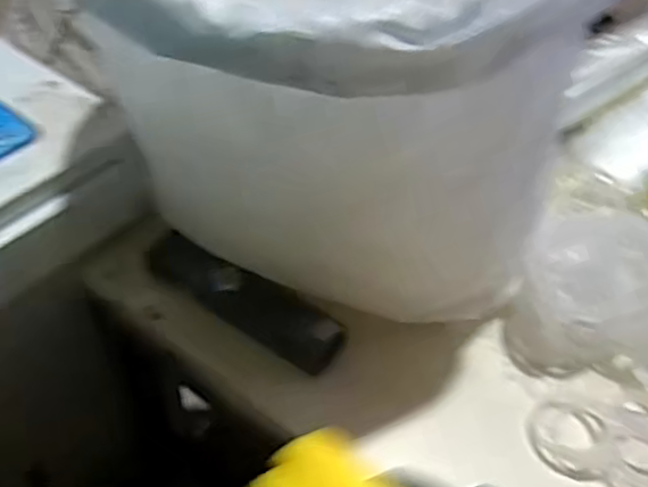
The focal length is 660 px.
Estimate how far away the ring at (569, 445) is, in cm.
56.1
